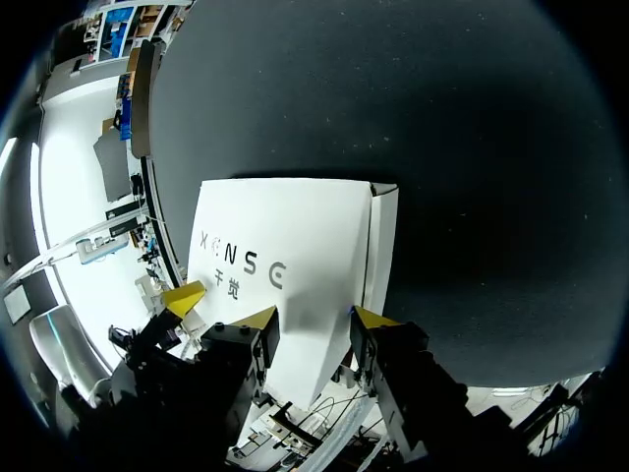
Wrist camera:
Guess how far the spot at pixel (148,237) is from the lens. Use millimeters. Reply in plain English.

The camera is separated from the spot at pixel (148,237) by 1154 millimeters.

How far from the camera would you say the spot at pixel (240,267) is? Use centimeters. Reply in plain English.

Along the camera's viewing axis, the spot at pixel (240,267) is 14.9 centimeters out.

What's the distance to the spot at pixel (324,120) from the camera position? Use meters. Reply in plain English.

From the lens, the spot at pixel (324,120) is about 0.135 meters away.

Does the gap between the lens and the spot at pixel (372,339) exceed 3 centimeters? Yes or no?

yes

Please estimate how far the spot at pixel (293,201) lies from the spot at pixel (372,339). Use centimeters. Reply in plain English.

Measured point to point, the spot at pixel (293,201) and the spot at pixel (372,339) are 8.7 centimeters apart.

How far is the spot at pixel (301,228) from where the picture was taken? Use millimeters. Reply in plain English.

From the viewpoint of this photo, the spot at pixel (301,228) is 117 millimeters away.

